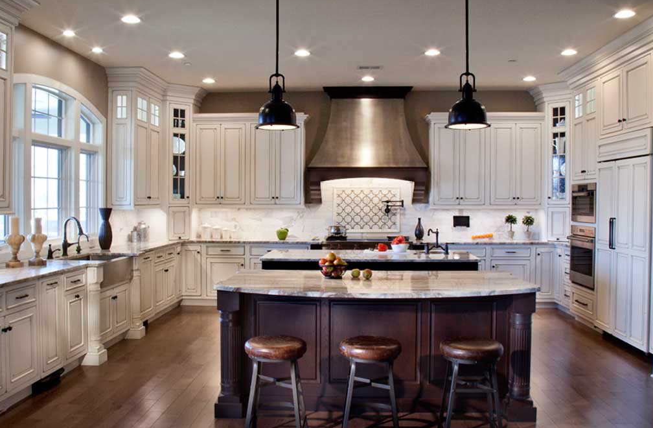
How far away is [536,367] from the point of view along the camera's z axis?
472 cm

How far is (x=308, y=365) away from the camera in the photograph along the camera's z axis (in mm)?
3670

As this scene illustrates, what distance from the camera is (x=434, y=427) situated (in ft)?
11.3

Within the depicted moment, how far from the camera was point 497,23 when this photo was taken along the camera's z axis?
479cm

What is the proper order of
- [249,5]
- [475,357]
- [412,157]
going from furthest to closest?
[412,157] > [249,5] > [475,357]

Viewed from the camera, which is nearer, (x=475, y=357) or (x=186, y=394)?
(x=475, y=357)

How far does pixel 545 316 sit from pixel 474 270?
7.95 feet

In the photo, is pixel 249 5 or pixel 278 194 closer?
pixel 249 5

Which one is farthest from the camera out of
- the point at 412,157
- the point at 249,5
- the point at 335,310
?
the point at 412,157

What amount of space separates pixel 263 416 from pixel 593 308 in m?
4.05

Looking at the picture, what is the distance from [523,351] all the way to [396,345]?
0.97 meters

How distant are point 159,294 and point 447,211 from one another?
412cm

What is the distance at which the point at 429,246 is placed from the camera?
585 centimetres

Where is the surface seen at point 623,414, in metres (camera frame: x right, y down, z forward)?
(2.00, 1.35, 3.68)

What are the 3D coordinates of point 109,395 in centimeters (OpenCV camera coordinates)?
(-161, 135, 395)

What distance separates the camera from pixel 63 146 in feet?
17.4

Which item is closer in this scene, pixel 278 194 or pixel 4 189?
pixel 4 189

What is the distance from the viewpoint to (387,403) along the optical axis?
3.64m

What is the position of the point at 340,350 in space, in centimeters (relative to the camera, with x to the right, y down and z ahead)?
(9, 86, 338)

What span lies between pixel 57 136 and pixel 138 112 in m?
1.28

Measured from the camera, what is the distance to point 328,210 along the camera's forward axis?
25.5 feet

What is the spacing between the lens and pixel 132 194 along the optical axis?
6265mm

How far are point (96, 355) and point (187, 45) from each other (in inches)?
122
